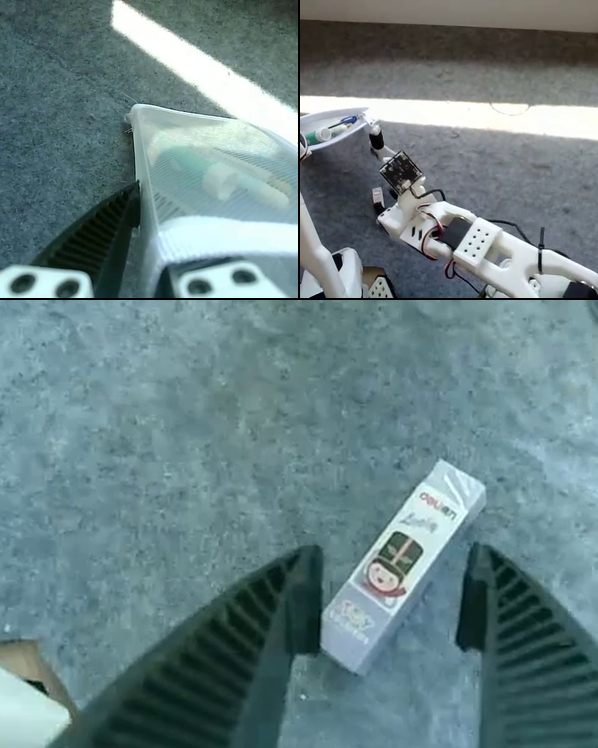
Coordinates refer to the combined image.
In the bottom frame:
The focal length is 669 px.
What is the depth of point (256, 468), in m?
0.210
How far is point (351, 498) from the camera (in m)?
0.201
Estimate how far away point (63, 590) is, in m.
0.205
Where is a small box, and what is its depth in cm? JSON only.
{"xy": [414, 535], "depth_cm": 17.8}
